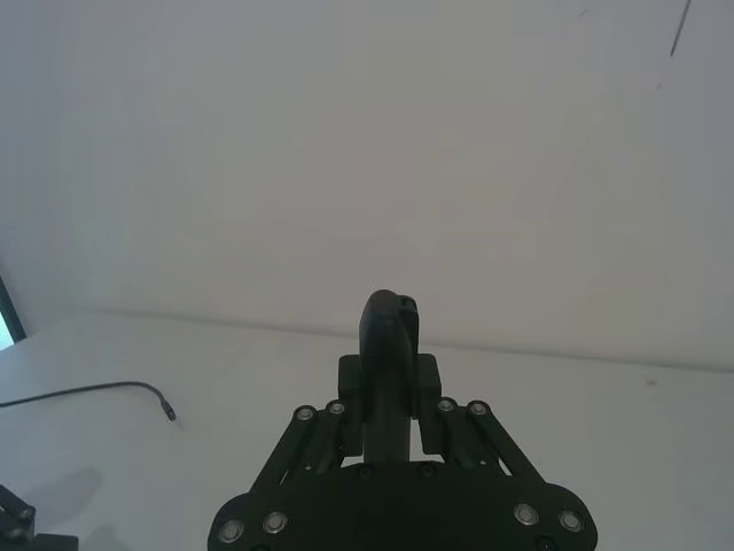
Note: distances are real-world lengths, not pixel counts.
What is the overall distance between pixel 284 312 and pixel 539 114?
0.44 metres

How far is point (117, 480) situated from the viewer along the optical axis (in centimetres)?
44.6

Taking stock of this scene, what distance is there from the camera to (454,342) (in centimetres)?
63.0

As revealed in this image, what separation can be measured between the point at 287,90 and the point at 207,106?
0.12 meters

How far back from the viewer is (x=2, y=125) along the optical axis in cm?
66.9

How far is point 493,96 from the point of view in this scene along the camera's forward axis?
0.47 meters

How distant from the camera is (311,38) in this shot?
49.6 cm

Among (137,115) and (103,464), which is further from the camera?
(137,115)

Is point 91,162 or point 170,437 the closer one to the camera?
point 170,437

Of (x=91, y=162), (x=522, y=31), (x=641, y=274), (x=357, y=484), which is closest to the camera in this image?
(x=357, y=484)

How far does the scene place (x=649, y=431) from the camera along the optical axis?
45.4cm

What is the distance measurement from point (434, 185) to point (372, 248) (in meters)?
0.12

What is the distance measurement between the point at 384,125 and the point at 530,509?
1.556 ft

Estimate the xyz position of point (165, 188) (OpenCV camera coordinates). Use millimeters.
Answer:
(-293, -125, 647)

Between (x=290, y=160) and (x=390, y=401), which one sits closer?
(x=390, y=401)

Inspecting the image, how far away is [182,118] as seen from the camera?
1.925 ft

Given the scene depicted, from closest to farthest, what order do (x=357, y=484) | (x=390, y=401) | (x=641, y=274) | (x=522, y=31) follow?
(x=357, y=484), (x=390, y=401), (x=522, y=31), (x=641, y=274)

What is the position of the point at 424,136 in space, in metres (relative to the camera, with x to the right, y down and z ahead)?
(0.063, -0.158, 0.510)

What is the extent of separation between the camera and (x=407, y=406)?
158 millimetres

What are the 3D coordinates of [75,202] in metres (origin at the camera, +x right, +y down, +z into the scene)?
(-0.465, -0.115, 0.706)

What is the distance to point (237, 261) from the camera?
0.67m

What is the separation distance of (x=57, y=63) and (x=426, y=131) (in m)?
0.50

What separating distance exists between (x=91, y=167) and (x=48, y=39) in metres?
0.17
